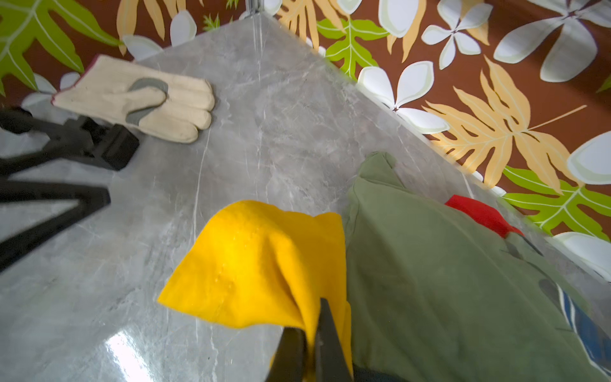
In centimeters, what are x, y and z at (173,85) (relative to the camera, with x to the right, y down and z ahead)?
(-25.2, -18.7, 41.1)

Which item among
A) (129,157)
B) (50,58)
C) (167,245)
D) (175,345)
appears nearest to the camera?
(175,345)

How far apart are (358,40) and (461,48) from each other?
205mm

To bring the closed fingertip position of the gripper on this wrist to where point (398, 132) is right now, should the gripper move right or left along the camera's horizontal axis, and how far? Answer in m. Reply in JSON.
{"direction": "right", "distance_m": 0.201}

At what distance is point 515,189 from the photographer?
42.3cm

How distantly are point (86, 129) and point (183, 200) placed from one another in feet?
0.59

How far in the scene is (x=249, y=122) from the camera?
414 millimetres

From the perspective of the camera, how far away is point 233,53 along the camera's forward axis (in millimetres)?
489

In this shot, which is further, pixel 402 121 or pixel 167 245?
pixel 402 121

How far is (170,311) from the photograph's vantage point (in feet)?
0.90

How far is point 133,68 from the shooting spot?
41.5cm

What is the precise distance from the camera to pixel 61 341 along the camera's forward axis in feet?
0.81

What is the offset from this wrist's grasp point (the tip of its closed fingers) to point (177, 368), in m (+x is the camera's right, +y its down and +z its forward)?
(-0.149, 0.146, 0.157)

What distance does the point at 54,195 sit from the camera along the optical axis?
128 mm

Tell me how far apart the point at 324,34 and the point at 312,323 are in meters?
0.61

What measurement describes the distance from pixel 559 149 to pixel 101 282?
698 millimetres

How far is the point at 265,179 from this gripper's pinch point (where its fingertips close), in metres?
0.29

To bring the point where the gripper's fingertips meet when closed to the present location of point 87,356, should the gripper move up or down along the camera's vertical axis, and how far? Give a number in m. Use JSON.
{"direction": "down", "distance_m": 0.128}

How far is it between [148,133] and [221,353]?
33.8cm

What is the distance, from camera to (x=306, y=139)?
0.42 meters

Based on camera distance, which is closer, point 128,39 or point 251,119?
point 251,119

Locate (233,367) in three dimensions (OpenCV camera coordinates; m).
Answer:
(-0.087, 0.201, 0.258)

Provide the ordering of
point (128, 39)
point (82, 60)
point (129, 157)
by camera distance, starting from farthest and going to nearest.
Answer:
point (128, 39), point (82, 60), point (129, 157)

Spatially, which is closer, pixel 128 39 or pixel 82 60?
pixel 82 60

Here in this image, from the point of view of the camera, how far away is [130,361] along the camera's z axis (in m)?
0.25

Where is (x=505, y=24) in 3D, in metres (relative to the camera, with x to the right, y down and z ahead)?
(0.289, -0.224, 0.309)

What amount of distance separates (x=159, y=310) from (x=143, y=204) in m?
0.14
